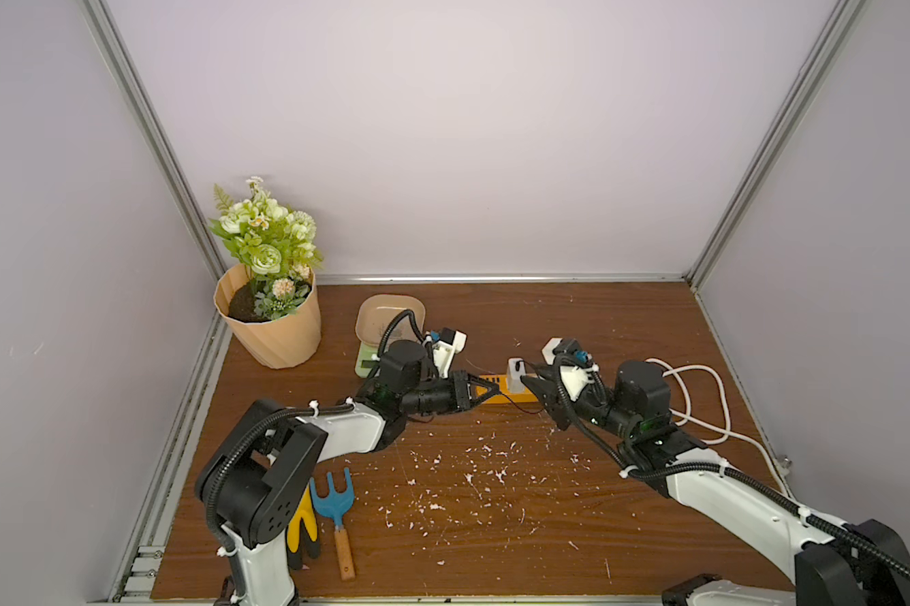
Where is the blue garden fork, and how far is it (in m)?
(333, 502), 0.870 m
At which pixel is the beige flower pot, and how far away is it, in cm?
(276, 316), 92.1 cm
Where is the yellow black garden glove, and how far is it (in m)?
(306, 518), 0.847 m
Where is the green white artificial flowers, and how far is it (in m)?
(275, 246), 0.920 m
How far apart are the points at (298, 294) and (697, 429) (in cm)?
82.9
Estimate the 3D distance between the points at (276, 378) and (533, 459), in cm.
55.9
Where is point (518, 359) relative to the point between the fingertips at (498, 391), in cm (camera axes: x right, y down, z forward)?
5.0, -4.9, 9.6
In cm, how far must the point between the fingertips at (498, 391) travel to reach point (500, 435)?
14.2
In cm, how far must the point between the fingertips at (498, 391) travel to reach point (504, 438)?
14.6
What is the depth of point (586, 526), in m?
0.856
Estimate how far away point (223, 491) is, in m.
0.501
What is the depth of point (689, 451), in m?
0.612
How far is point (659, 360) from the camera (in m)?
1.074
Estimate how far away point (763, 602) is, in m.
0.536
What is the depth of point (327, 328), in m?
1.125
